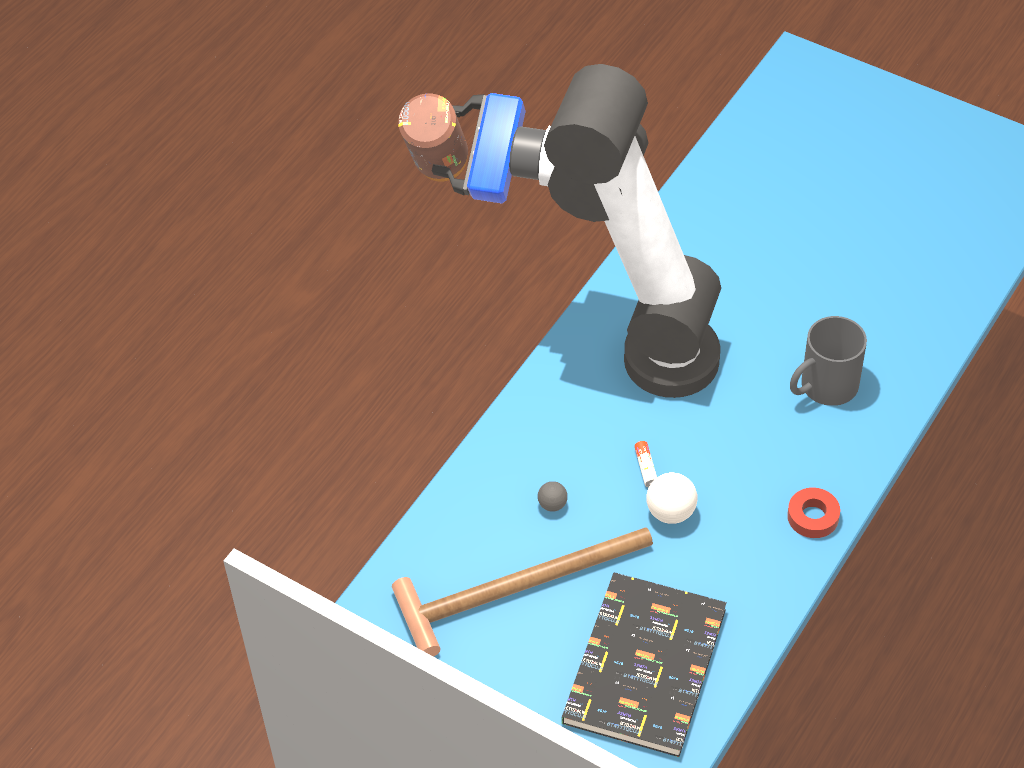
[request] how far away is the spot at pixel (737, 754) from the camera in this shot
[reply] 11.2 feet.
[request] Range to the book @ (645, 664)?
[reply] 8.5 feet.
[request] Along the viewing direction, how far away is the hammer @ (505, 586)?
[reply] 8.7 feet.
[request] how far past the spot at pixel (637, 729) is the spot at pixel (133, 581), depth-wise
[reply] 3.7 feet.
